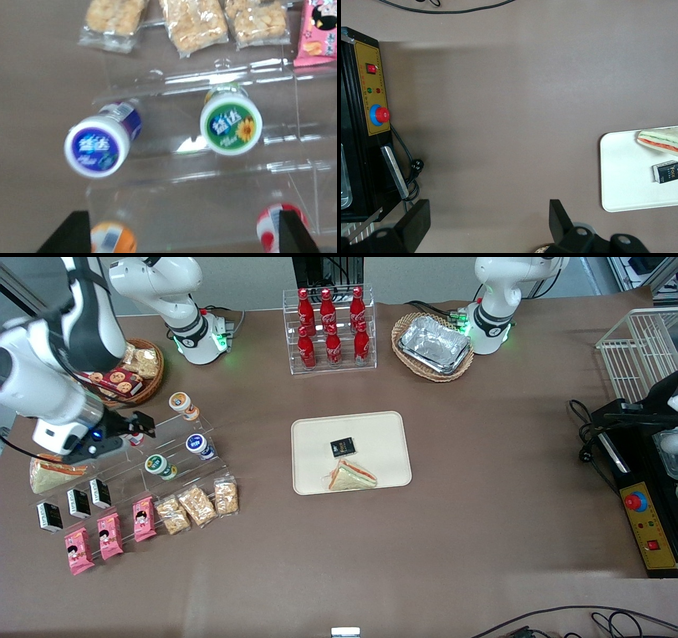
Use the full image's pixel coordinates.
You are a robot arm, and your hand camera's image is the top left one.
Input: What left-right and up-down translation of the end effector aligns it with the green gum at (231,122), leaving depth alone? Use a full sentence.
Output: The in-plane displacement between the gripper axis and the green gum at (231,122) amounts to 3.0 centimetres right and 1.9 centimetres up.
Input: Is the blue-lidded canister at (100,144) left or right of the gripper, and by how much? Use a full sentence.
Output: I need to move sideways to line up with the blue-lidded canister at (100,144), and the move is 8.8 centimetres left.
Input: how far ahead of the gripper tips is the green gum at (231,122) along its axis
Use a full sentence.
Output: The axial distance from the jaws to the green gum at (231,122) is 13.4 centimetres.
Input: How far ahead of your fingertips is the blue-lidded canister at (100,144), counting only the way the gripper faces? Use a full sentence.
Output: The blue-lidded canister at (100,144) lies ahead of the gripper tips, along the gripper axis, by 13.6 centimetres.
